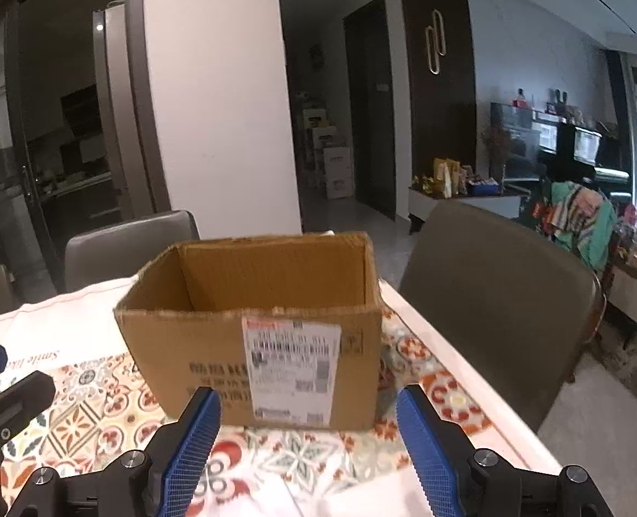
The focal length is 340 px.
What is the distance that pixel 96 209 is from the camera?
2.91 metres

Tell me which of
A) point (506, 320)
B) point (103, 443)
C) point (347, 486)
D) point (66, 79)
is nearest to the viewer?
point (347, 486)

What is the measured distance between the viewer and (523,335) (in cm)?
36.8

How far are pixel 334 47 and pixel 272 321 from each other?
3866mm

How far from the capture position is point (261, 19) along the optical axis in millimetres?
1194

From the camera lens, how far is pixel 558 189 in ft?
3.41

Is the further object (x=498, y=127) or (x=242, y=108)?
(x=498, y=127)

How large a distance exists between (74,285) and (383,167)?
281.1 cm

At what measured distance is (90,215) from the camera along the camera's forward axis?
9.544 ft

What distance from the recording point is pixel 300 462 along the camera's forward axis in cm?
27.0

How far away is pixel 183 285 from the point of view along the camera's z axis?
395 millimetres

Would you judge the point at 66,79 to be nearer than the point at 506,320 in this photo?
No

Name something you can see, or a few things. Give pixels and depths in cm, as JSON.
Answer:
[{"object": "open cardboard box", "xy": [259, 346], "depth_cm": 25.2}]

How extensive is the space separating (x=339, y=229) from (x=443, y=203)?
92.87 inches

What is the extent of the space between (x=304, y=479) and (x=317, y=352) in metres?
0.12

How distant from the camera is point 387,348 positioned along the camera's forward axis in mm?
413

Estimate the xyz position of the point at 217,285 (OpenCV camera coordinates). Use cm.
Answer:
(-12.3, 3.1, 39.8)

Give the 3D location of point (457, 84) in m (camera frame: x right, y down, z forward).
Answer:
(1.120, -1.448, 2.317)
